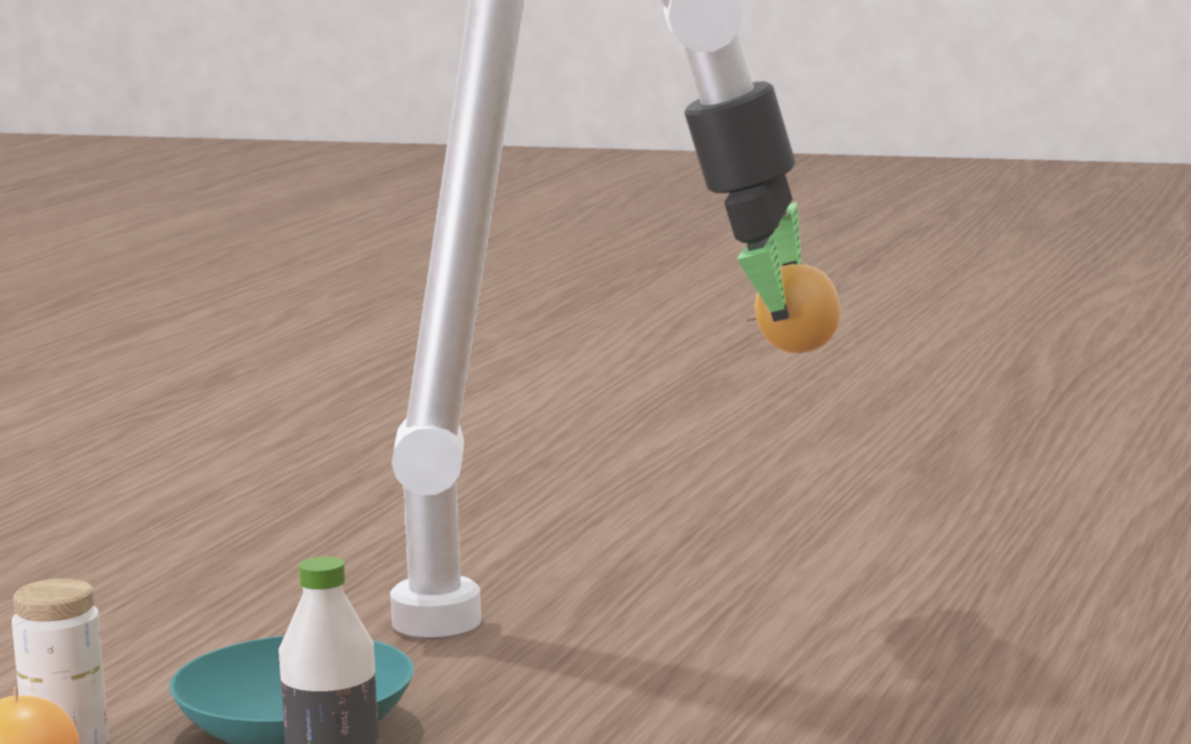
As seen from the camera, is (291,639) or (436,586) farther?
(436,586)

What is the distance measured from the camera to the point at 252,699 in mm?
1805

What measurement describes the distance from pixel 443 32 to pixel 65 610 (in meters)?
3.285

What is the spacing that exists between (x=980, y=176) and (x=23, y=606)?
286.2 cm

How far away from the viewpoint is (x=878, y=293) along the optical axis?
10.757 feet

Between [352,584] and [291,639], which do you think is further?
[352,584]

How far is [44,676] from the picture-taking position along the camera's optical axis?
1698 mm

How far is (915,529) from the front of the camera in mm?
2208

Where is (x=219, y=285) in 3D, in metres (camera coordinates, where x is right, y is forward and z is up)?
(-0.559, 3.479, 0.128)

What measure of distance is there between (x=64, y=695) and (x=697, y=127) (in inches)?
25.80

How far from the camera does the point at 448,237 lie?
1888mm

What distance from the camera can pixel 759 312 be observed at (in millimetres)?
1913

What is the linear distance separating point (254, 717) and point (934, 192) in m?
2.543

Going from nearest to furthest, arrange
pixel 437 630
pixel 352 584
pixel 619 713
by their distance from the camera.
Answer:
pixel 619 713 → pixel 437 630 → pixel 352 584

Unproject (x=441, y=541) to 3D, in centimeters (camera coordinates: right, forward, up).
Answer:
(-12.8, 194.6, -14.1)

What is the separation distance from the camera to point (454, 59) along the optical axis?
15.953ft

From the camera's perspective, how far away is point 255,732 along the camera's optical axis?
65.93 inches

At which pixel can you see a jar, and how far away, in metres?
(62,652), 1.695 metres
